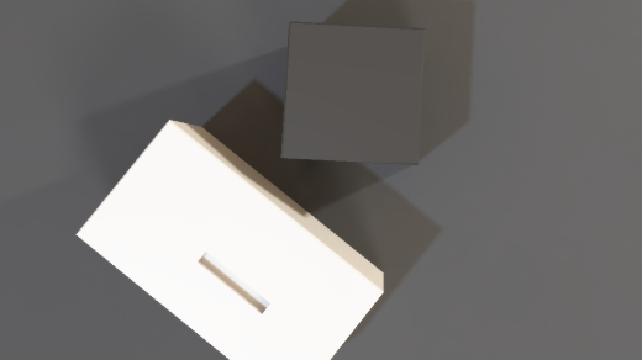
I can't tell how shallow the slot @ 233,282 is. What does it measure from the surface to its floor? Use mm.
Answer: roughly 3 millimeters
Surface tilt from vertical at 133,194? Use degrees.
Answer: roughly 90 degrees
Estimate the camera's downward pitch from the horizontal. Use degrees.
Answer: roughly 86 degrees
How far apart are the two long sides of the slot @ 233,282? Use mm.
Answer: roughly 4 millimeters
